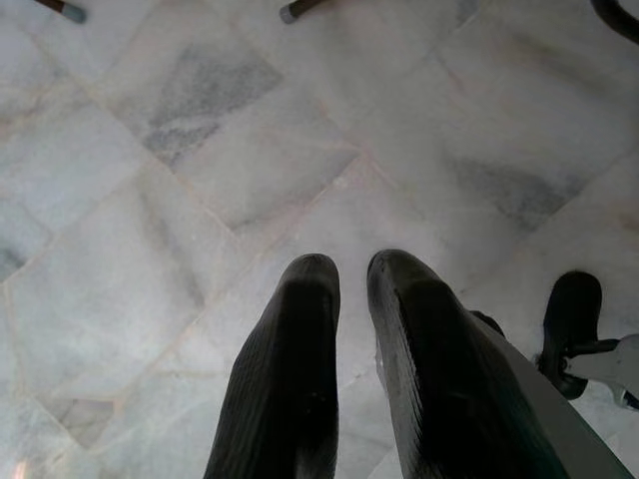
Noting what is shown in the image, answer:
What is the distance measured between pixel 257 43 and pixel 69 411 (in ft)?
2.37

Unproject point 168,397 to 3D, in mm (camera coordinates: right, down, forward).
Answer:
(-266, 275, 694)

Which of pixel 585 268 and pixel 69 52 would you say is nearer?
pixel 585 268

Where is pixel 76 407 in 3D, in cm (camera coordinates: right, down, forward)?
(-43.5, 30.0, 71.0)

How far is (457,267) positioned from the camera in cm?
65.4

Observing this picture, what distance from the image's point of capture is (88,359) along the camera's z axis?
71.0 centimetres

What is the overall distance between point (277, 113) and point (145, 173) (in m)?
0.25

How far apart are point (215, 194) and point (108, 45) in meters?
0.33

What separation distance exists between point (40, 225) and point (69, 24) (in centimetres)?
36.5

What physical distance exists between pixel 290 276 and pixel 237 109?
0.66 meters

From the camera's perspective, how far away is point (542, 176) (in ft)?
2.12

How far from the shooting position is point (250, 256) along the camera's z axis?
2.244ft

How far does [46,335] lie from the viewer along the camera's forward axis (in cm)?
71.8

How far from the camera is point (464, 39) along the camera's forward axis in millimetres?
660

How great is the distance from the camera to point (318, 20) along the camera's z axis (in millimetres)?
679

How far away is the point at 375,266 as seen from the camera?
96mm

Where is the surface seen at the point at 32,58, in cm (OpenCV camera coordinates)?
(-52.7, -32.6, 73.2)

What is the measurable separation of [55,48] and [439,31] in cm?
67.8

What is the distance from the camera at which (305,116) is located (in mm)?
679
